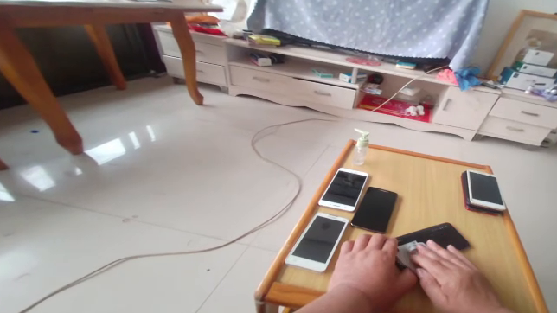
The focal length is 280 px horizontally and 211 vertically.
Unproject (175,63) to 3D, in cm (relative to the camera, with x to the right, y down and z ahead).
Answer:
(-71.4, -93.8, 240.2)

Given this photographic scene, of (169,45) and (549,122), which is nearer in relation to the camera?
(549,122)

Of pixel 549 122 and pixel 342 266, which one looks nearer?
pixel 342 266

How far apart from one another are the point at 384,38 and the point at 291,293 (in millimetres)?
1818

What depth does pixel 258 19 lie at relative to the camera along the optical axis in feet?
6.364

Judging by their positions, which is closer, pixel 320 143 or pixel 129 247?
pixel 129 247

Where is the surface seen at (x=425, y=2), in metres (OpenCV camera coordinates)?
(0.817, -1.193, 1.342)

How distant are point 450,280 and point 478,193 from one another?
0.297 meters

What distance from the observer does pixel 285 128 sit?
6.022 ft

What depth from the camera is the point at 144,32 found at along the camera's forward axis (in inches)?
100.96

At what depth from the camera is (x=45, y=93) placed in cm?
147.8

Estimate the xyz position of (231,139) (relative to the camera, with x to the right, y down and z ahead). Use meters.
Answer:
(-0.244, -0.140, 1.842)

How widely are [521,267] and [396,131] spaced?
145.4 cm

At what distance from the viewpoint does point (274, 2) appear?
5.871ft

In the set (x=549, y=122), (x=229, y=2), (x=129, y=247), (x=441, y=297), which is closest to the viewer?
(x=441, y=297)

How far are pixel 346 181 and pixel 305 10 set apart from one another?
1575mm

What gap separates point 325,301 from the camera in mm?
327

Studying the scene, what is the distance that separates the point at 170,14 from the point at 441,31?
4.805 feet

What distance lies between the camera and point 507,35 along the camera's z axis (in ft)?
4.536

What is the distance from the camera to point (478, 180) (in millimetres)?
568

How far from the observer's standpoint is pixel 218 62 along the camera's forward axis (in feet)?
7.238

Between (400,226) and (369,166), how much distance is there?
23.3 cm

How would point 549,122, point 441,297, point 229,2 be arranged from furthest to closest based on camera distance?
point 229,2 → point 549,122 → point 441,297
